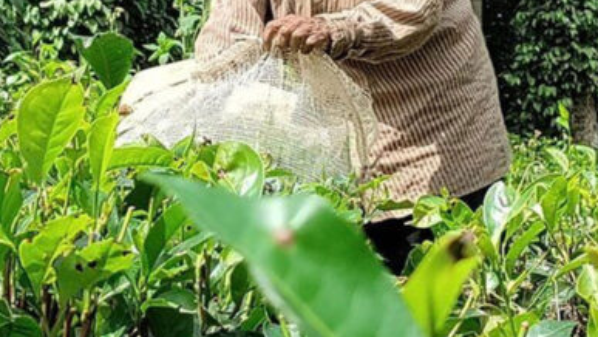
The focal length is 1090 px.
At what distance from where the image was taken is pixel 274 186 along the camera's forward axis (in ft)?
4.09

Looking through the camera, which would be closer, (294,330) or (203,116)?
(294,330)

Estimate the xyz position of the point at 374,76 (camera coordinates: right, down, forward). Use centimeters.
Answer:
(15, -19, 221)

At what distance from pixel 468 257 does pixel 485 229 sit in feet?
1.69

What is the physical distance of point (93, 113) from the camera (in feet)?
2.90

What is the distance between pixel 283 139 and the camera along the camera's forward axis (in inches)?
70.1

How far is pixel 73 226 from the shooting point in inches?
19.1

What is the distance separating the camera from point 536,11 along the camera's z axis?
466 inches

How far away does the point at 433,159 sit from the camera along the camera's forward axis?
228 cm

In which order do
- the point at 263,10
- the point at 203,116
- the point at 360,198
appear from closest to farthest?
the point at 360,198, the point at 203,116, the point at 263,10

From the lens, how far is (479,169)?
2.35 meters

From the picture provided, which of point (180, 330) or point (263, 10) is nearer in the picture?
point (180, 330)

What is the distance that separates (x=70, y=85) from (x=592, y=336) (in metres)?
0.27

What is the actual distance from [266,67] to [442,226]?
3.28ft

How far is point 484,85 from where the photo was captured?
2.37 m

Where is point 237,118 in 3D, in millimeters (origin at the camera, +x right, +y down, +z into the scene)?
(-100, -81, 1757)

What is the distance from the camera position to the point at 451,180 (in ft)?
7.53

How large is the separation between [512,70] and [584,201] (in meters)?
10.9

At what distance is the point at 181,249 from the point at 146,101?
4.10ft

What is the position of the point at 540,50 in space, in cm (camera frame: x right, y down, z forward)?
(260, -127, 1173)

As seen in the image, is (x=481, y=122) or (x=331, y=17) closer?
(x=331, y=17)

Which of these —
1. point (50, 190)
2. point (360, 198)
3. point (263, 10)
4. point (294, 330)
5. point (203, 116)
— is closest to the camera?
point (294, 330)

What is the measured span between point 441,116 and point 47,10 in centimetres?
769
